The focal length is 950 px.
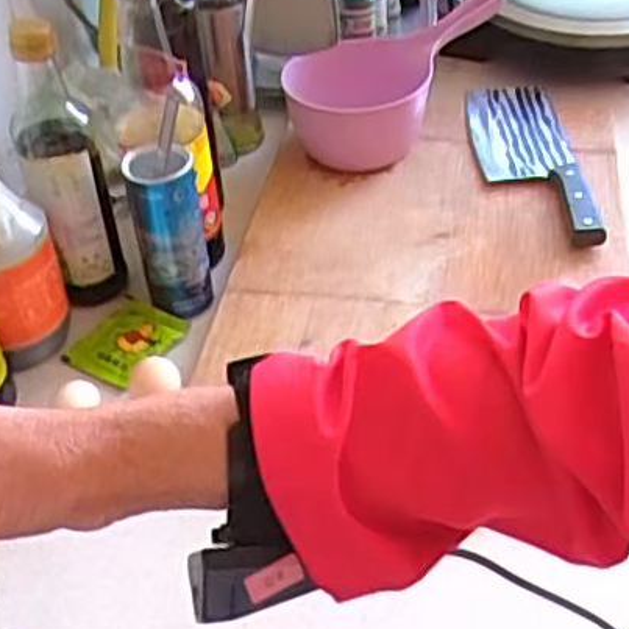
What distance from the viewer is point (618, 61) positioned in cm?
94.9

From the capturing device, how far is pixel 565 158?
88.0 cm

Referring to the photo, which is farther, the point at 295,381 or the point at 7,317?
the point at 7,317

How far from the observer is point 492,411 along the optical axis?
369 millimetres

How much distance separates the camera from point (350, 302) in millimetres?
771

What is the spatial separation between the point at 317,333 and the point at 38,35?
0.30 m

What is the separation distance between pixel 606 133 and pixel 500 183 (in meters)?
0.20

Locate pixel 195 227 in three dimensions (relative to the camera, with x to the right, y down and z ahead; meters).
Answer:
(-0.094, -0.070, 0.760)

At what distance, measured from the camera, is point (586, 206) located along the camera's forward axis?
0.80 m

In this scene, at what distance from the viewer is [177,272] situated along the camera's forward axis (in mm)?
763

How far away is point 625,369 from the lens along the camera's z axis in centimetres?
31.9

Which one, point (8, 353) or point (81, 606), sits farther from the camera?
point (8, 353)

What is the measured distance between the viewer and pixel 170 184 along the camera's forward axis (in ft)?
2.35

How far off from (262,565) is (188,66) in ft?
1.70

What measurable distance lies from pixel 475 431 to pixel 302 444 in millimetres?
68

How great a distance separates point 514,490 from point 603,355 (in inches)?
2.97

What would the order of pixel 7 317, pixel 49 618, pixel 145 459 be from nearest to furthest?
pixel 145 459 → pixel 49 618 → pixel 7 317

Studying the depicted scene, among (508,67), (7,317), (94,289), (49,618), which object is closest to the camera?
(49,618)

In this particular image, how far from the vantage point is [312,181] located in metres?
0.89

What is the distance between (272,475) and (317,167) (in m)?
0.56

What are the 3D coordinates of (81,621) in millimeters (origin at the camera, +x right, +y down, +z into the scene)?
(-144, 191, 607)

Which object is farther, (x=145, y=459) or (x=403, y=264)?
(x=403, y=264)

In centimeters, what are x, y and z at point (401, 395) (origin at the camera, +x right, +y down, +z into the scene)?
(3.4, 3.2, 37.0)
